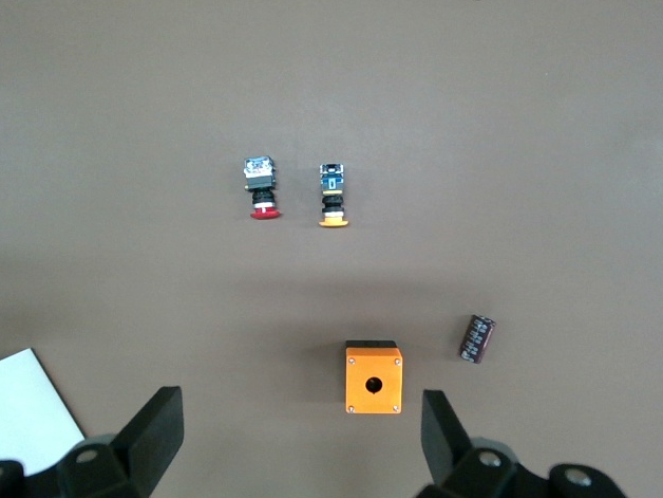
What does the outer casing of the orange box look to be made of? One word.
Plastic
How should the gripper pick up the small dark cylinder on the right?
Gently, across its narrow width
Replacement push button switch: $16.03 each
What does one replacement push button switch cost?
One replacement switch costs $16.03.
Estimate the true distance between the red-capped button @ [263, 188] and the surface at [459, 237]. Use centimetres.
27.5
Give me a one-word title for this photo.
Components
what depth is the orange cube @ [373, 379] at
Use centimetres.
53.6
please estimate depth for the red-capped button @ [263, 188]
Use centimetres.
53.8
